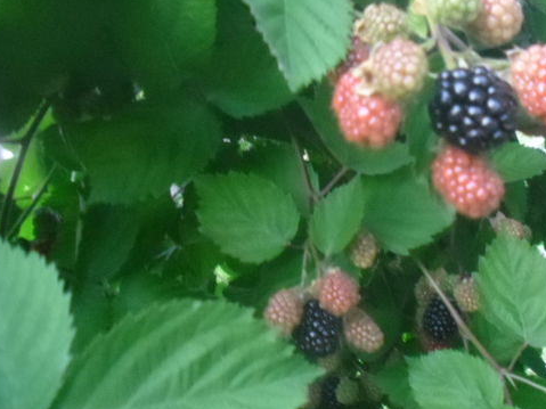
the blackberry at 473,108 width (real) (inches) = 0.9
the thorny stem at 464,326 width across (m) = 0.003
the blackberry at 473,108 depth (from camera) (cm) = 33.4
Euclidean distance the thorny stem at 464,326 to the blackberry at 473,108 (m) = 0.155
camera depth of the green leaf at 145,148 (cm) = 42.1
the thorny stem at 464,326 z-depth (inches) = 18.5
